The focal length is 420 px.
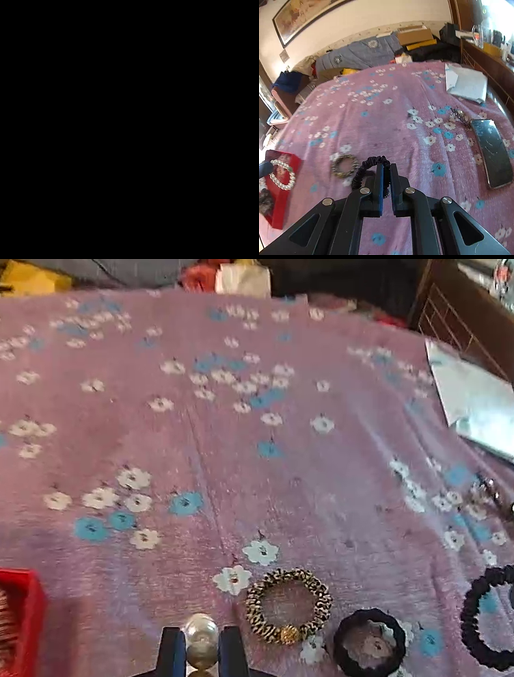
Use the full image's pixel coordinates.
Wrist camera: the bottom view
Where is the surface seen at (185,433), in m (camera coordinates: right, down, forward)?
(-0.066, -0.033, 0.390)

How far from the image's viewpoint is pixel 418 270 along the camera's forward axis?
1.282 m

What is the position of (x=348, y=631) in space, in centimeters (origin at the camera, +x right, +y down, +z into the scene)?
(6.8, 11.3, 27.8)

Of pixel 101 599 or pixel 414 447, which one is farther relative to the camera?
pixel 414 447

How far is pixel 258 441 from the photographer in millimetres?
400

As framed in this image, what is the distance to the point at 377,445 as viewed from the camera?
0.432m

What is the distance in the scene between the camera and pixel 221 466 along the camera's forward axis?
36.8cm

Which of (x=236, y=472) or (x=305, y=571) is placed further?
(x=236, y=472)

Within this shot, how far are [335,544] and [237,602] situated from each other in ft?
0.324

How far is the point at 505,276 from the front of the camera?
771 mm

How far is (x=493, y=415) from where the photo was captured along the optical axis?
531 millimetres

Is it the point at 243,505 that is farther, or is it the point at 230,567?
the point at 243,505

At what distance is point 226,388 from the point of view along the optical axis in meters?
0.453

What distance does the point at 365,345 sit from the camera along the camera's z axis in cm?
59.8

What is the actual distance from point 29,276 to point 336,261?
1011mm

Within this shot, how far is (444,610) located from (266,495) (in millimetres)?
178

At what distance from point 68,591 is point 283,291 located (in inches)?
44.09
